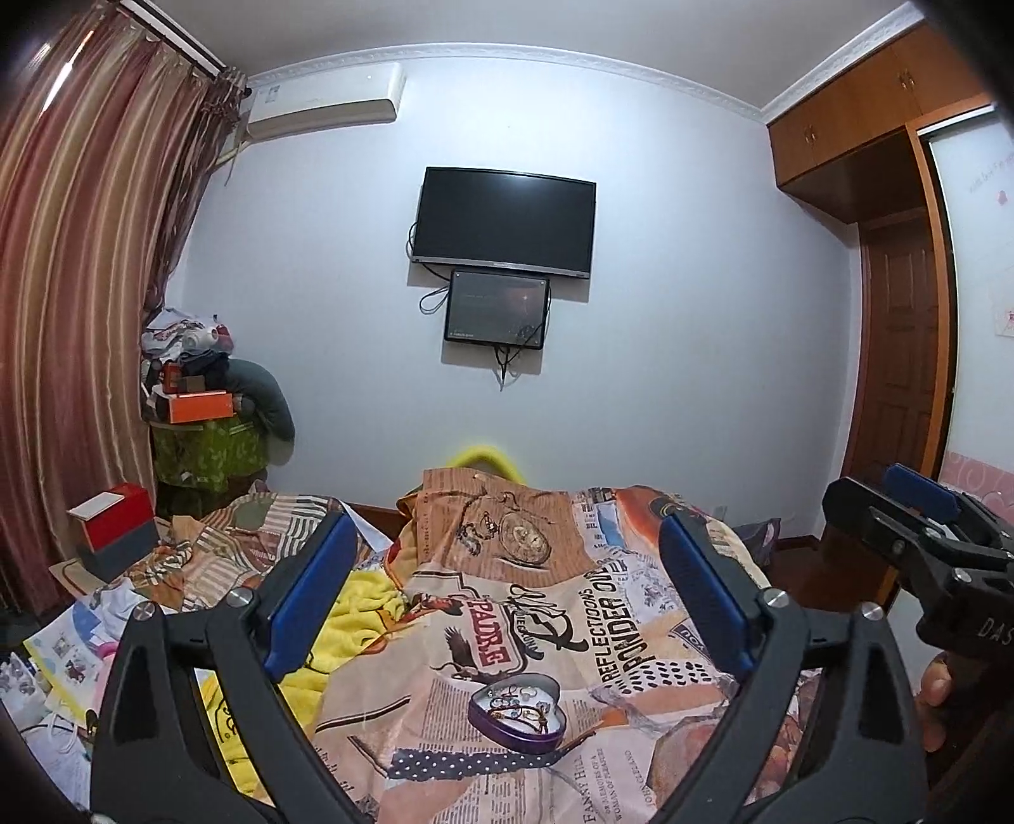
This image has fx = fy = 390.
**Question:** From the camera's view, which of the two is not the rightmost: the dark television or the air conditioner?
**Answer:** the air conditioner

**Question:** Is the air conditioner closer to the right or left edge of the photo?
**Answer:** left

